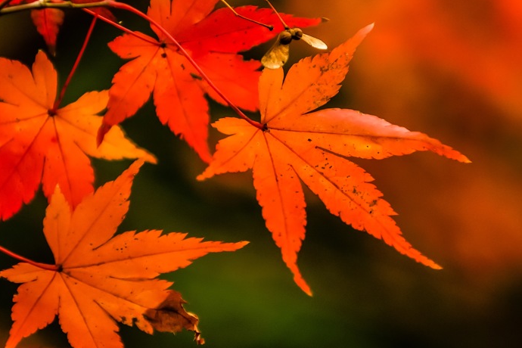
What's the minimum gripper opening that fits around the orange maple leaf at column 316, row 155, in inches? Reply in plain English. The true width of the orange maple leaf at column 316, row 155 is 2.6 inches.
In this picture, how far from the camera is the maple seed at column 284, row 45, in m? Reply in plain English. The depth of the maple seed at column 284, row 45 is 0.162 metres.
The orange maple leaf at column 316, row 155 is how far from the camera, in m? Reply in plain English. Relative to the camera, the orange maple leaf at column 316, row 155 sits at a depth of 0.186 metres.
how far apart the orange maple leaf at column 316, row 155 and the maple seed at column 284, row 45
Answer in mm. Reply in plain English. A straight line from the orange maple leaf at column 316, row 155 to the maple seed at column 284, row 45 would be 36 millimetres long.
